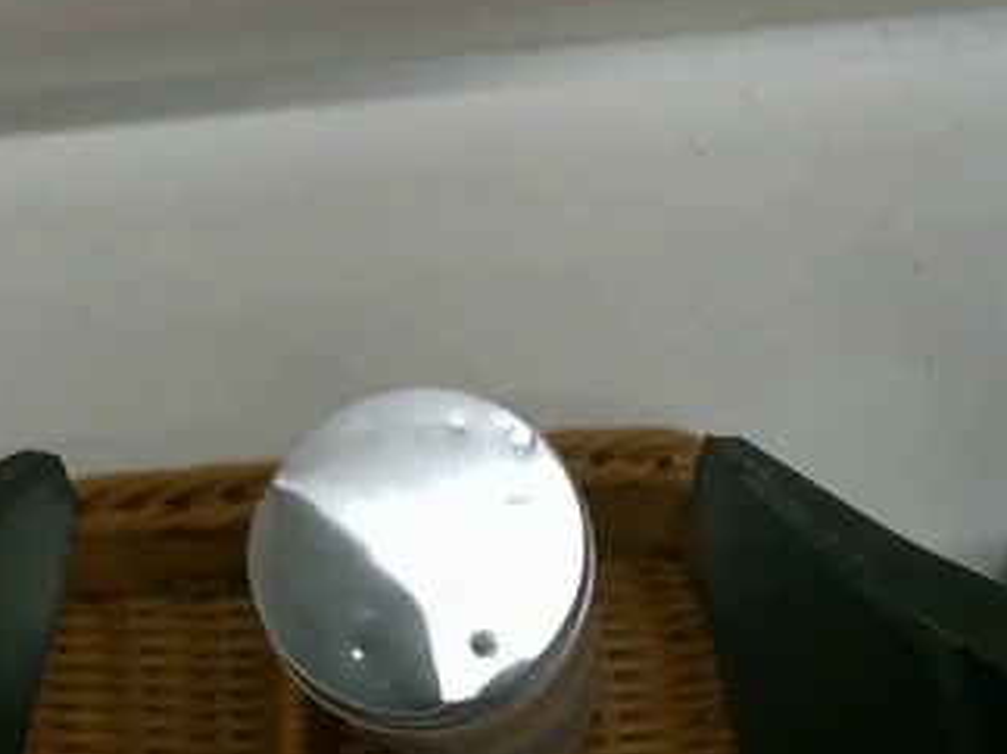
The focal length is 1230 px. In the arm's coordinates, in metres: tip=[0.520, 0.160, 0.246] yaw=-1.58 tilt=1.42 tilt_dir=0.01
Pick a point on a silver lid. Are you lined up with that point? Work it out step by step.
Silver lid: pixel (419, 537)
Spot straight below the gripper: (440, 621)
Error right in the picture ≈ -0.003 m
Error up in the picture ≈ 0.014 m
Picture right, in the arm's axes = (cos(yaw), sin(yaw)) = (cos(-1.58), sin(-1.58)) = (-0.009, -1.000)
Picture up, in the arm's axes = (-sin(yaw), cos(yaw)) = (1.000, -0.009)
Move = error right × picture right + error up × picture up = -0.003 × (-0.009, -1.000) + 0.014 × (1.000, -0.009) = (0.014, 0.003) m
New position = tip + move = (0.520, 0.160) + (0.014, 0.003) = (0.534, 0.163) m
Length of the move = √(0.014² + 0.003²) = 0.014 m
Lined up (within 0.02 m)? 0.014 < 0.02, so yes
